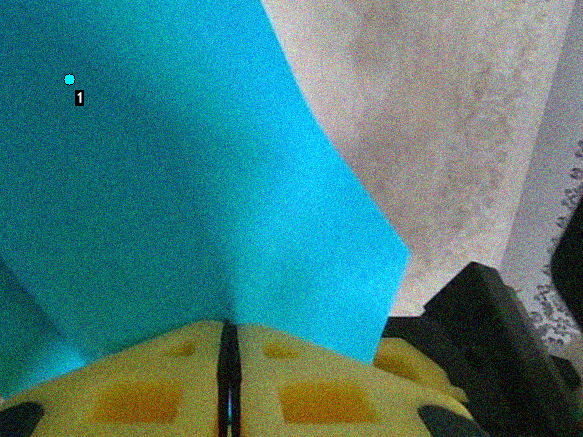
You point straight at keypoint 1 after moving 20 mm to the left and 51 mm up.
